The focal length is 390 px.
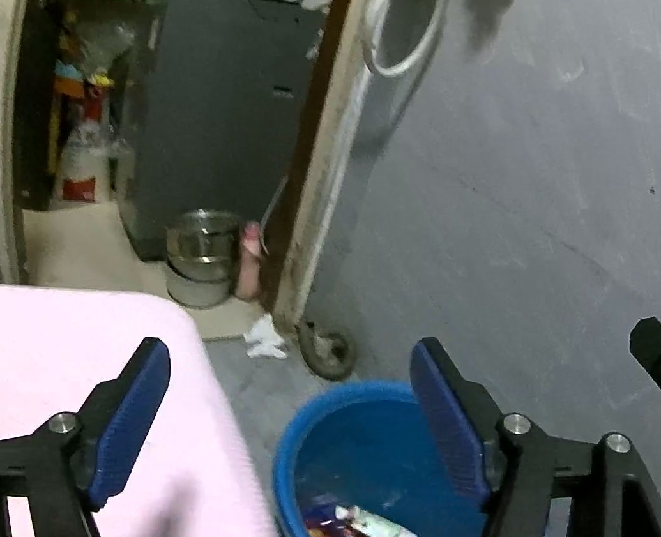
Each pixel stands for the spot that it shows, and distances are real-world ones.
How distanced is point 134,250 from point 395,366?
91.0 cm

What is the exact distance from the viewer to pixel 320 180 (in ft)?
2.946

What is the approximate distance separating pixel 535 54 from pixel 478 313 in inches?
19.13

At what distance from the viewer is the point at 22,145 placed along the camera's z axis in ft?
3.431

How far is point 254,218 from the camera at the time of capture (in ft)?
4.188

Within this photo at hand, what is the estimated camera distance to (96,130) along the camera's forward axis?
1290 millimetres

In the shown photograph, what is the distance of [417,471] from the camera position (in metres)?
0.440

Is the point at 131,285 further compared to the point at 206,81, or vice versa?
the point at 131,285

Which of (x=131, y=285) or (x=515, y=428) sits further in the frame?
(x=131, y=285)

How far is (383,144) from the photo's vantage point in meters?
0.893

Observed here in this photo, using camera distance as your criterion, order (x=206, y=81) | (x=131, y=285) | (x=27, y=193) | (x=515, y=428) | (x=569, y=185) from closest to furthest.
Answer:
1. (x=515, y=428)
2. (x=569, y=185)
3. (x=206, y=81)
4. (x=131, y=285)
5. (x=27, y=193)

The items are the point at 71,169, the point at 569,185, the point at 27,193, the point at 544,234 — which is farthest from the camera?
the point at 71,169

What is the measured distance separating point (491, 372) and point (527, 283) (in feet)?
0.599

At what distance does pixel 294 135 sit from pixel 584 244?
944 mm

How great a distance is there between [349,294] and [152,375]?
37.21 inches

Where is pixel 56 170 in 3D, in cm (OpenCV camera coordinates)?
(-111.0, -38.7, 127.7)

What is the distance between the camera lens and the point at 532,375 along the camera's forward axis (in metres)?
0.606

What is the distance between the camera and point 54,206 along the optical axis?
127.0 cm

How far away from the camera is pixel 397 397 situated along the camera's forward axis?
1.351 ft

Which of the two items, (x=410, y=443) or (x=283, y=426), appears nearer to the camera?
(x=410, y=443)

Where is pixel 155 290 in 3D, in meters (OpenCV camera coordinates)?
(-0.507, 0.071, 1.062)

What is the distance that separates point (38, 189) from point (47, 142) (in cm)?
18.9

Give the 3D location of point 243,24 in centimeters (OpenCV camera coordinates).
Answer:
(-22.8, -67.8, 92.0)
